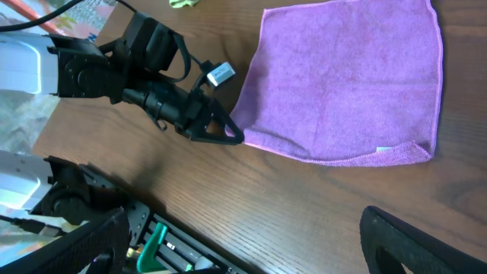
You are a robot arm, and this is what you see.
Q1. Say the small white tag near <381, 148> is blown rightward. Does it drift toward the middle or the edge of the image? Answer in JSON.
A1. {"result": "the edge"}

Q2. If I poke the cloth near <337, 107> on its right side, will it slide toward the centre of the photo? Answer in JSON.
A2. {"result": "yes"}

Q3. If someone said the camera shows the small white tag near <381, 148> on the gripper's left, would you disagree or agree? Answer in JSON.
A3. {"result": "disagree"}

